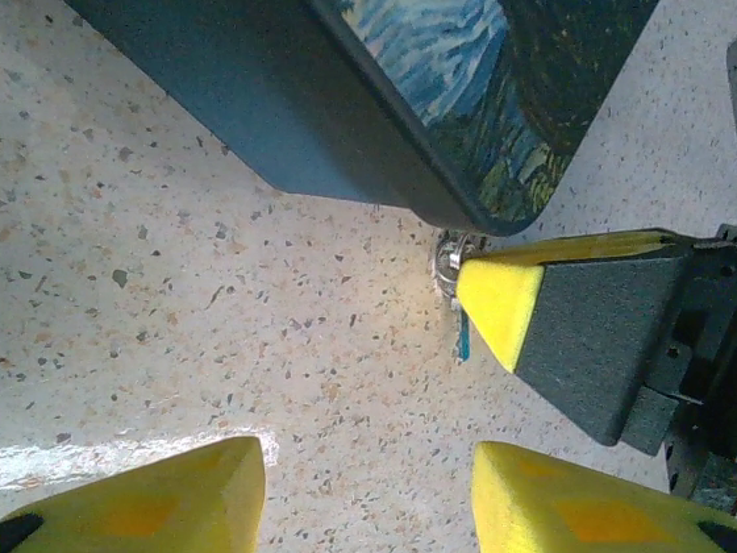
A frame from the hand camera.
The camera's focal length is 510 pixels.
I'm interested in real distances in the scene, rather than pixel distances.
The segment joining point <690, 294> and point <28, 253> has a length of 16.3cm.
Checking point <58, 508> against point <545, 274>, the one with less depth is point <58, 508>.
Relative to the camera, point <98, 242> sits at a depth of 11.6cm.
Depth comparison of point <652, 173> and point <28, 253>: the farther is point <652, 173>.
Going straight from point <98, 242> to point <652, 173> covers 27.6cm.
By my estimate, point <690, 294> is 13.9cm from the camera.
